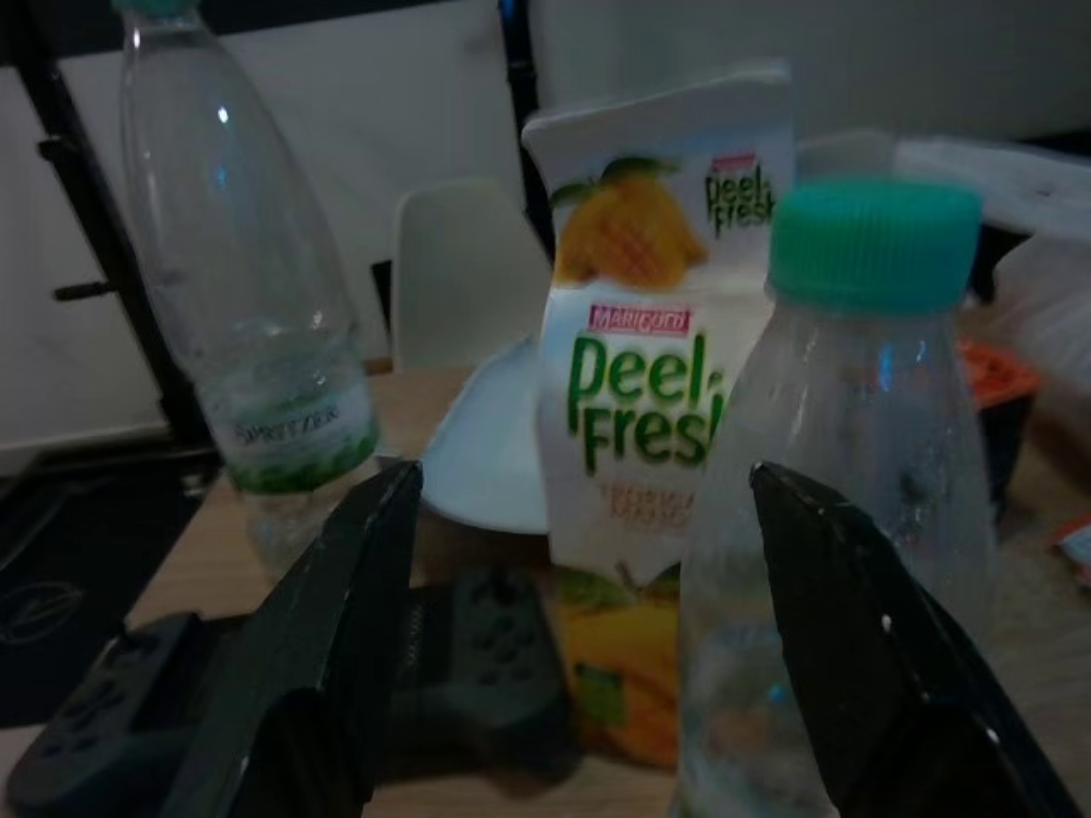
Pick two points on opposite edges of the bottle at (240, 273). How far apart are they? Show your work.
Actual span ≈ 7.8 cm
Edge pixels: (152, 303), (333, 243)
Apparent span = √((333 - 152)² + (303 - 243)²) = 191 px
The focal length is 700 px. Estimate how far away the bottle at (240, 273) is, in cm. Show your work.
Distance = focal length · actual span / apparent span = 700 · 7.8 / 191 = 28.6 cm
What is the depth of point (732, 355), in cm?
17.8
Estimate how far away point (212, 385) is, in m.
0.299
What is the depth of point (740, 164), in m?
0.172
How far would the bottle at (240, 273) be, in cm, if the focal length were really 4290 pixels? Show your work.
Distance = focal length · actual span / apparent span = 4290 · 7.8 / 191 = 175.2 cm
